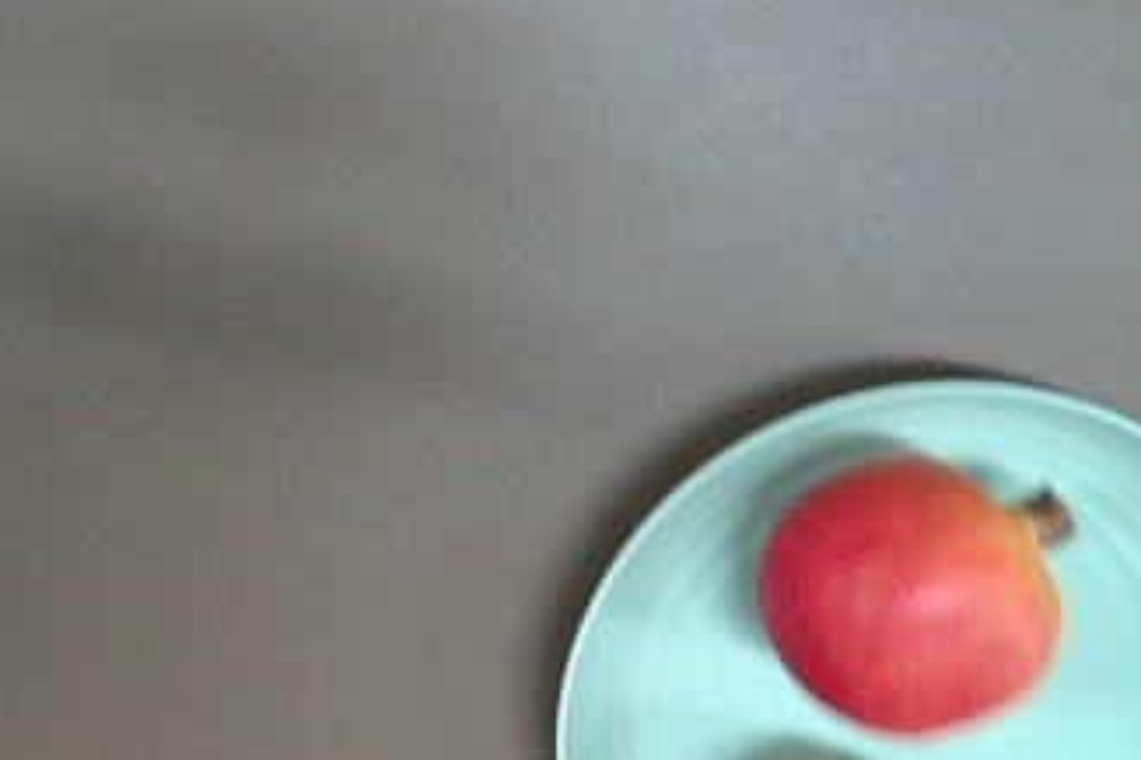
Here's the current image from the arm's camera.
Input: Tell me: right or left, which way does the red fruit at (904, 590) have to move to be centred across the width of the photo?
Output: Left
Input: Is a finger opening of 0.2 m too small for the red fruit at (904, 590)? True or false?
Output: False
